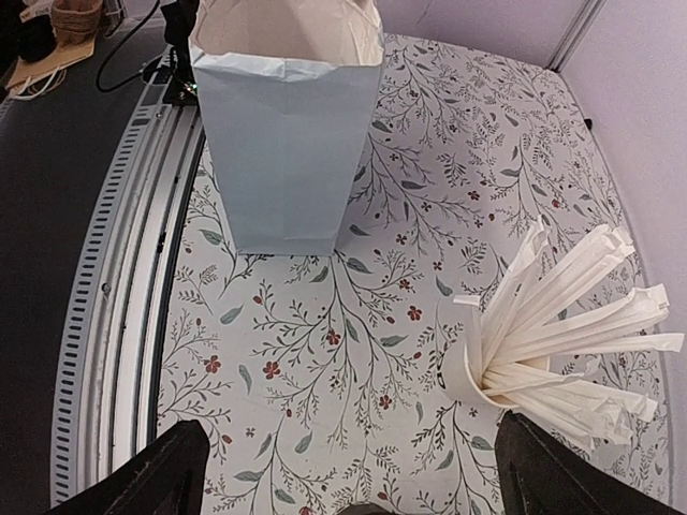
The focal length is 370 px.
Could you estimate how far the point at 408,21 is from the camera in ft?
2.200

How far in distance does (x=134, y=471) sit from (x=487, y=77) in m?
0.753

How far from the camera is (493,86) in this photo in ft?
1.990

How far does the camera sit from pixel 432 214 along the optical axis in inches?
18.23

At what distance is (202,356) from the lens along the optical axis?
0.355 m

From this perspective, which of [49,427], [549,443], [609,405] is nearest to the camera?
[549,443]

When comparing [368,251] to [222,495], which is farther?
[368,251]

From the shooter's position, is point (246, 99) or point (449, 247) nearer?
point (246, 99)

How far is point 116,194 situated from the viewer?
0.419 m

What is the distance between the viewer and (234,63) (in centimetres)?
18.0

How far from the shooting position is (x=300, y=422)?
34.2 cm

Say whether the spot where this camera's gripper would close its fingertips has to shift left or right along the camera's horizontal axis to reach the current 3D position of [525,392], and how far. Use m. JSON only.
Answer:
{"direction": "right", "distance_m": 0.137}

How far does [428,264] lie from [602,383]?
0.987 ft

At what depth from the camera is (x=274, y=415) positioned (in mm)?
341

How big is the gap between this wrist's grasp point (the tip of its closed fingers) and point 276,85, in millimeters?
184

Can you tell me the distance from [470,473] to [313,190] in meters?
0.335

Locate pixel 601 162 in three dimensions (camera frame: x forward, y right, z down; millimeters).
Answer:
(568, 492, -178)

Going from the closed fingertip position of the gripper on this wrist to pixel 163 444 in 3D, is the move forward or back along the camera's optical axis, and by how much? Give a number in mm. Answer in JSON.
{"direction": "back", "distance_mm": 18}

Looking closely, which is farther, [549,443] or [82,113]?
[82,113]

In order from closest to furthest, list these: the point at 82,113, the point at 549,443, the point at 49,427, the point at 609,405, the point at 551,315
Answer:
the point at 549,443
the point at 609,405
the point at 551,315
the point at 49,427
the point at 82,113

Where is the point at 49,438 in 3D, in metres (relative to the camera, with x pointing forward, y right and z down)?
(0.284, -0.335, 0.208)

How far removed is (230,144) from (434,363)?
0.989ft

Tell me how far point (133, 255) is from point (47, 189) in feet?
0.681

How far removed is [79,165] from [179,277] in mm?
259

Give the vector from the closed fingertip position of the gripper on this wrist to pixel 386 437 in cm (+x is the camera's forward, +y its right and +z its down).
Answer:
(25.1, 4.2, 13.5)

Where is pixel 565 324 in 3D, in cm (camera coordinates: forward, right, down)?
(25.0, 17.4, 5.5)

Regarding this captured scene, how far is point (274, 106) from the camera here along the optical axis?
20.9 centimetres
